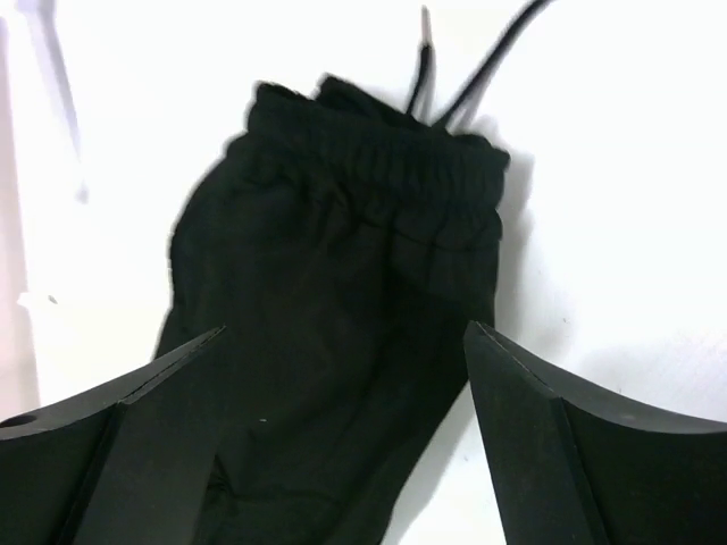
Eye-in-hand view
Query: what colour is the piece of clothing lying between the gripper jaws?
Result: black
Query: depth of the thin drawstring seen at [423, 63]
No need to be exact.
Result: About 23cm
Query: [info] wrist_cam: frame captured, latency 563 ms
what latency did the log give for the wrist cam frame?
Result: 563 ms
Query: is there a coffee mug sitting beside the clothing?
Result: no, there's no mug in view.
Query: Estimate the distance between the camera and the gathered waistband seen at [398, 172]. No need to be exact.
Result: About 21cm
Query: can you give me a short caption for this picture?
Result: dark garment with drawstring waist on a white surface
